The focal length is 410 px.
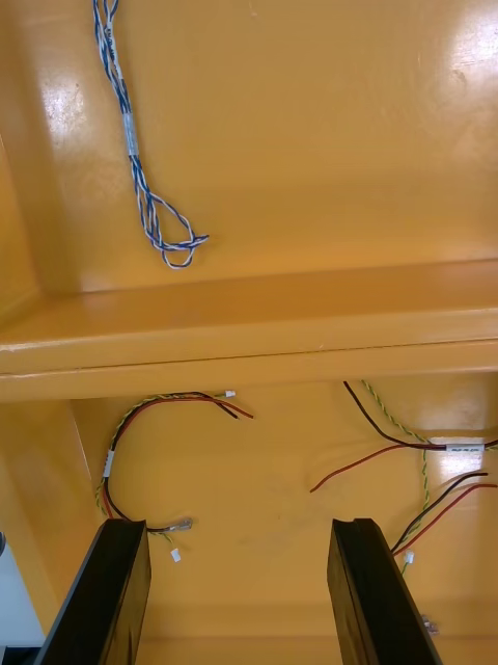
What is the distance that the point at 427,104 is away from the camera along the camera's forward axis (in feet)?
0.647

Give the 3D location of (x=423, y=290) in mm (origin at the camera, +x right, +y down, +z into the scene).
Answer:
(87, -20, 193)

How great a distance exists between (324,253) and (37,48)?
175 mm

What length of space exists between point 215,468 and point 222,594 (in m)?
0.126

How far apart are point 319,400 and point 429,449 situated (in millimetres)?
81

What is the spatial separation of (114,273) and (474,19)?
0.706 ft

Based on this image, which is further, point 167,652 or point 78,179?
point 167,652

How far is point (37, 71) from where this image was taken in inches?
7.89

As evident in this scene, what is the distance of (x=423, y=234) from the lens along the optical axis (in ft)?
0.720

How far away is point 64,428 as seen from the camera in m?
0.262

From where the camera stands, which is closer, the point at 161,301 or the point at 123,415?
the point at 161,301

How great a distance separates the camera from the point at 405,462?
271 millimetres

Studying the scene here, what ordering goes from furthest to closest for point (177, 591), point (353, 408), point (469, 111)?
point (177, 591), point (353, 408), point (469, 111)

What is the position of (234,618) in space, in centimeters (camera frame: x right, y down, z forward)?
(-0.4, 23.7, 33.6)

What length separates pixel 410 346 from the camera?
0.176m

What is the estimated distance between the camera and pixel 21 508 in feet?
0.717

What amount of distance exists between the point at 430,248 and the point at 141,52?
0.177 m

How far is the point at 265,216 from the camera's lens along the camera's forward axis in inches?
8.65

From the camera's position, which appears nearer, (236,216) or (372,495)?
(236,216)

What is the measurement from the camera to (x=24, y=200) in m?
0.223

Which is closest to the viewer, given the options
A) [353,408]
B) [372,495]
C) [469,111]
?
[469,111]

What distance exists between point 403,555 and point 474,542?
5.1 cm

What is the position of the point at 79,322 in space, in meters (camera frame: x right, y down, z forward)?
(-0.078, -0.005, 0.199)
